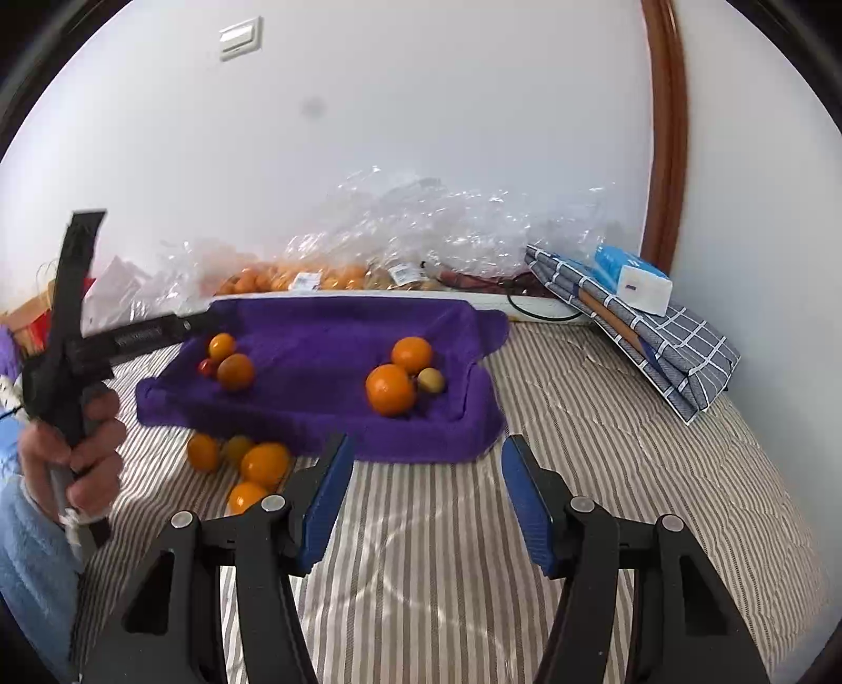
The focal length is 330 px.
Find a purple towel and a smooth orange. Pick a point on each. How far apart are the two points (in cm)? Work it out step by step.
Purple towel: pixel (314, 350), depth ≈ 35.5 cm
Smooth orange: pixel (390, 390), depth ≈ 24.9 cm
Offset across the image ≈ 10.6 cm
Depth offset = 35.5 - 24.9 = 10.6 cm
Total distance = √(offset across the image² + depth offset²) = √(10.6² + 10.6²) = 15.0 cm
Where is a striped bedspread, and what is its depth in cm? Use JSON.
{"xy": [425, 587], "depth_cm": 15.7}
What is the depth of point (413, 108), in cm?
41.3
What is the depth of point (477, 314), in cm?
37.0
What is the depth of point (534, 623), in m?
0.133
